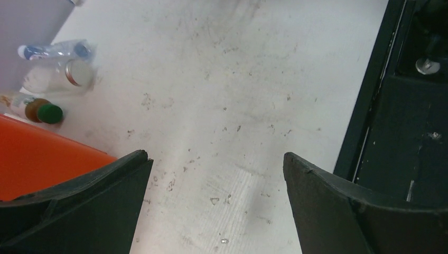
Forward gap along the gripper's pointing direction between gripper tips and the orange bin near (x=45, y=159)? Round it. Approximately 6cm
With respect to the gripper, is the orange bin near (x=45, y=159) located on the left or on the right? Left
